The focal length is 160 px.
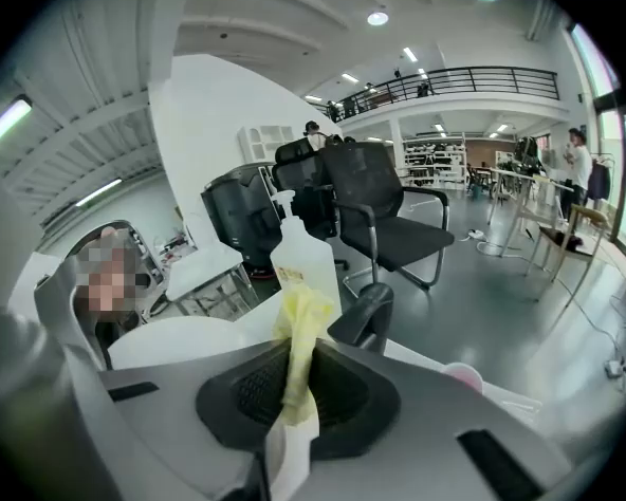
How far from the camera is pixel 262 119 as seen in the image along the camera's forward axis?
2.315 metres

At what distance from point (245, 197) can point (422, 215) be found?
2.491 m

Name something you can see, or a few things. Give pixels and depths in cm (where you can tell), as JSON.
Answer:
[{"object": "cloth", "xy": [301, 320], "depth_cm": 8.9}, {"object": "pink cup", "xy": [461, 377]}]

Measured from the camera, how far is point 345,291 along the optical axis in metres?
1.148

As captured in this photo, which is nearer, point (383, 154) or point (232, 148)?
point (383, 154)

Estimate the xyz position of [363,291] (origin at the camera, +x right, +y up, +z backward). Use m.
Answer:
(0.065, -0.052, -0.197)

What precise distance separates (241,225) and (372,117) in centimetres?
565.0

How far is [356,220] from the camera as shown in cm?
97.7

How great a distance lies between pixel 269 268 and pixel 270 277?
0.085 metres

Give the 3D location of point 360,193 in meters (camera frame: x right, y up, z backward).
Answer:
(0.281, 0.339, -0.914)

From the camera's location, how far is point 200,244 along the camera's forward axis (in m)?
1.532

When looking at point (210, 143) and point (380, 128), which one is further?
point (380, 128)

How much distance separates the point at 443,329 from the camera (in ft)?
2.232

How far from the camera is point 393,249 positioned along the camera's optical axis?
2.242ft

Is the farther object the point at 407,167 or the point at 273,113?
the point at 407,167

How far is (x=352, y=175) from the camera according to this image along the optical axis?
90.4cm

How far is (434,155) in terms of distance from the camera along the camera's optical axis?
3937mm

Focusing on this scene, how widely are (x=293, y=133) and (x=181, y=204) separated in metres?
2.442
